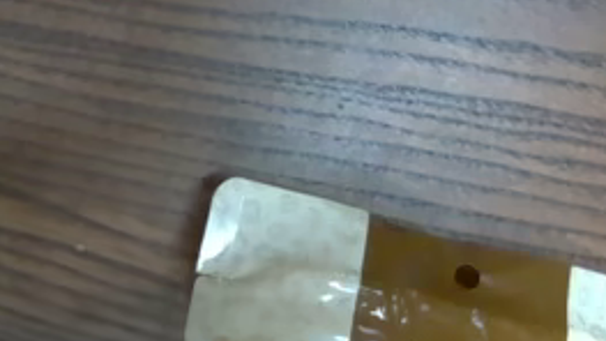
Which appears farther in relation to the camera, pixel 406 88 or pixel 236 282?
pixel 406 88

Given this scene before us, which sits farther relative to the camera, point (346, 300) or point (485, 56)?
point (485, 56)

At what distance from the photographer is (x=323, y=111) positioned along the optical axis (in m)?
0.22

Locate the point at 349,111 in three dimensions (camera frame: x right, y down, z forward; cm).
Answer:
(1.4, -1.7, 22.5)

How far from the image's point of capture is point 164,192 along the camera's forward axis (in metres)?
0.22

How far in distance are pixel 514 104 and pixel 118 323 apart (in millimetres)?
137

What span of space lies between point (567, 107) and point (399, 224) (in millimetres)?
63

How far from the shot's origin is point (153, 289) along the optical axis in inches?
8.74

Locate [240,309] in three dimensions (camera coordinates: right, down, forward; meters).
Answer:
(-0.017, 0.037, 0.198)

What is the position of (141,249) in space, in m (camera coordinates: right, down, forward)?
(-0.048, 0.024, 0.221)

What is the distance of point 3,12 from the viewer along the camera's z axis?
0.690 feet

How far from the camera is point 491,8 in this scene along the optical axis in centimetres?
22.7

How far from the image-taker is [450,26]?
226 millimetres

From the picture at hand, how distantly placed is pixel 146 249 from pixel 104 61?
0.180ft

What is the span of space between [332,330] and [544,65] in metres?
0.10

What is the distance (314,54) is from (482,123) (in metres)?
0.06

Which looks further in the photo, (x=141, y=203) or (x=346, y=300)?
(x=141, y=203)

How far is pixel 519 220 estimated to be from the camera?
0.23 meters

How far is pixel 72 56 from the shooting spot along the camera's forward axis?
0.701 feet

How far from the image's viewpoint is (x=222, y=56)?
0.717 feet

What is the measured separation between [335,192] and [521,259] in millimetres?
62
